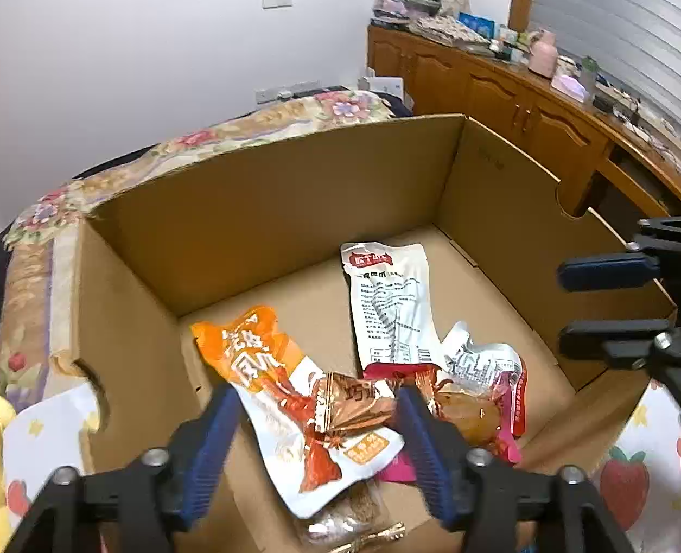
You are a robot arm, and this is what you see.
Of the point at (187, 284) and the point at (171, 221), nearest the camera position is the point at (171, 221).
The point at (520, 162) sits 222 mm from the camera.
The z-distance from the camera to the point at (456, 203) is 299 mm.
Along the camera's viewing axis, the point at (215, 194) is 198 mm out.
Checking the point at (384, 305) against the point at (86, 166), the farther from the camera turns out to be the point at (86, 166).
